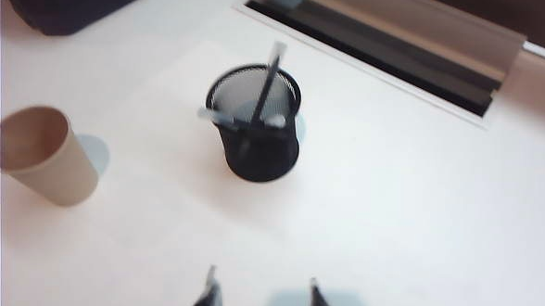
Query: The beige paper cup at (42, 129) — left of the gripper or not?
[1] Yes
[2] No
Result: 1
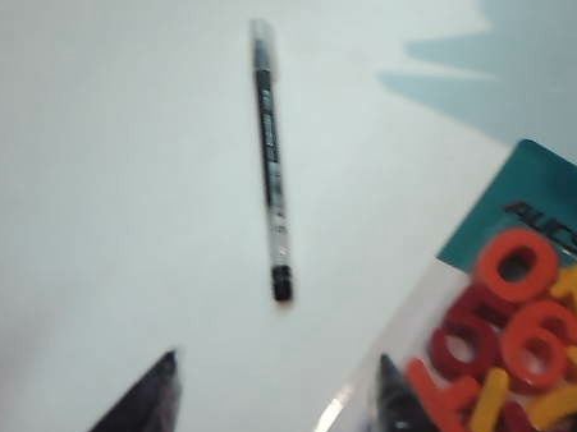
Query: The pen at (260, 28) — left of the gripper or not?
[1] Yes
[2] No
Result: 1
